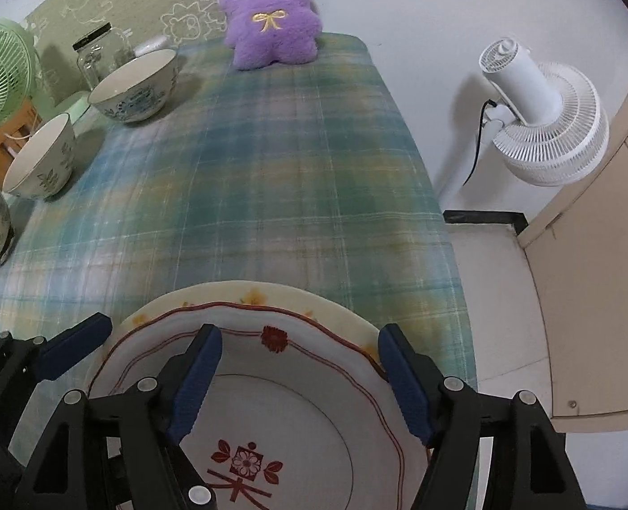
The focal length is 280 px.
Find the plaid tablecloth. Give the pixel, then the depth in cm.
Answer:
(256, 166), 22.6 cm

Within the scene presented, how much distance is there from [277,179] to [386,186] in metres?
0.089

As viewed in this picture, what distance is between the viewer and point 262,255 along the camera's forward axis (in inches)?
7.43

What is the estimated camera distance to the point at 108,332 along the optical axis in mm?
122

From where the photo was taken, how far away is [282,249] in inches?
7.51

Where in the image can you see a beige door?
(605, 265)

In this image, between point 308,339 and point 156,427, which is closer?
point 156,427

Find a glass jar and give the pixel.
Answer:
(93, 57)

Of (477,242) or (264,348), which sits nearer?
(264,348)

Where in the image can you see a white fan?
[543, 117]

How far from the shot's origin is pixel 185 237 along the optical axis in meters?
0.196

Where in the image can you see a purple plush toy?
(272, 14)

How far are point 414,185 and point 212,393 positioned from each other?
0.210 meters

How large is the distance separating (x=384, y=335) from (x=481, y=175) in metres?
0.911

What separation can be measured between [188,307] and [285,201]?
116mm

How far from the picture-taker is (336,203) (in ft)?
0.682

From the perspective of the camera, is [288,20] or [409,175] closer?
[409,175]

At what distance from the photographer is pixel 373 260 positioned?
186 mm

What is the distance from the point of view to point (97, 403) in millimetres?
59

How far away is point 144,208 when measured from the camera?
0.211m

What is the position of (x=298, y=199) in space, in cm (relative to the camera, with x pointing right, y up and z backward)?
(-1.2, 4.3, -21.0)

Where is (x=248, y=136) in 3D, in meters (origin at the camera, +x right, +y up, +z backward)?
(-0.063, 0.115, -0.245)
